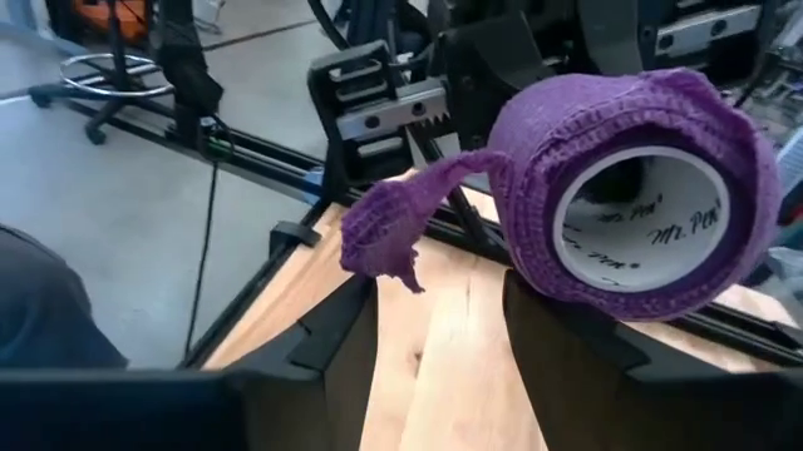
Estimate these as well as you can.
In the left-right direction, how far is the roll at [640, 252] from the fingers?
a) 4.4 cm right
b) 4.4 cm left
a) 4.4 cm right
